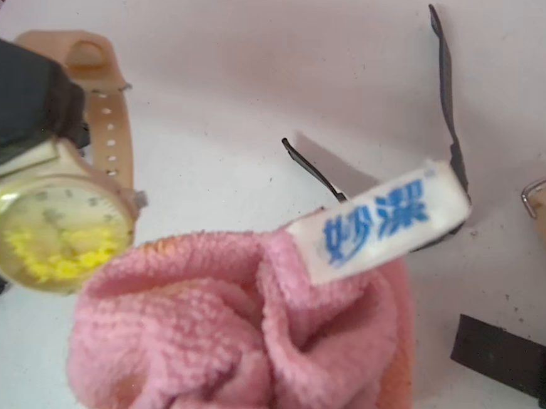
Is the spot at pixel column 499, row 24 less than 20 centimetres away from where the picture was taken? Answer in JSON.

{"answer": false}

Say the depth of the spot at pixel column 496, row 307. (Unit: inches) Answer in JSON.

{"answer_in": 8.8}

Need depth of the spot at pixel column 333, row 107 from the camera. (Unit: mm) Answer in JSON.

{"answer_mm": 293}

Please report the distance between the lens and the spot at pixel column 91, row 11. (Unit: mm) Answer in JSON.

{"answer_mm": 441}

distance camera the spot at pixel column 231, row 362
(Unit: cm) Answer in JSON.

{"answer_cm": 7.6}

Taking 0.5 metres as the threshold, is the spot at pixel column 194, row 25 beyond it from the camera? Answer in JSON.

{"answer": false}

